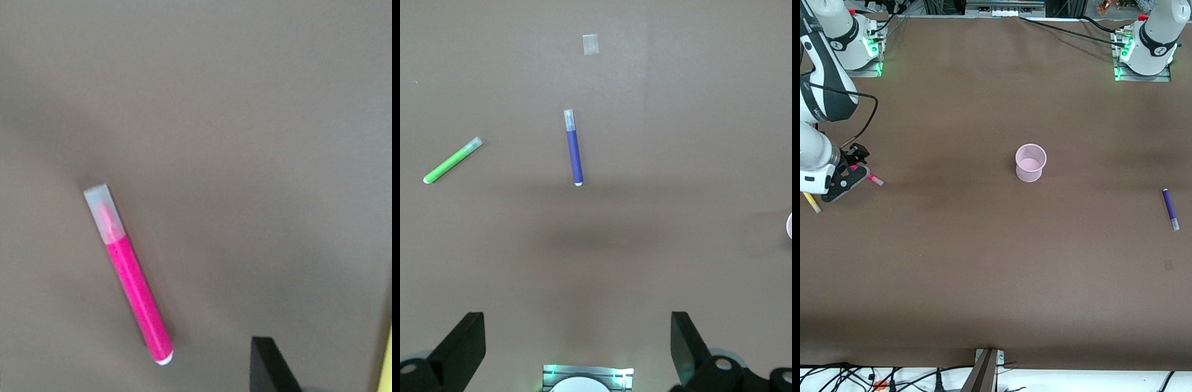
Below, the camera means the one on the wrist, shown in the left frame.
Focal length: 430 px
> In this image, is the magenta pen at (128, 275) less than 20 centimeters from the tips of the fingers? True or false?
true
